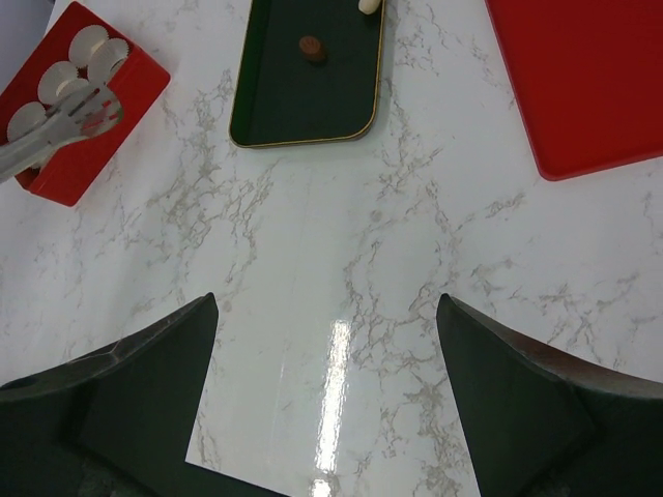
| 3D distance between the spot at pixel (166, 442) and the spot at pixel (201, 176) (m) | 0.451 |
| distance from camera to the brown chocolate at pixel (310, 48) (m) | 0.477 |
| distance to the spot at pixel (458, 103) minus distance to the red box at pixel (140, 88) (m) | -0.137 |
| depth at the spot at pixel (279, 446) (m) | 0.397 |
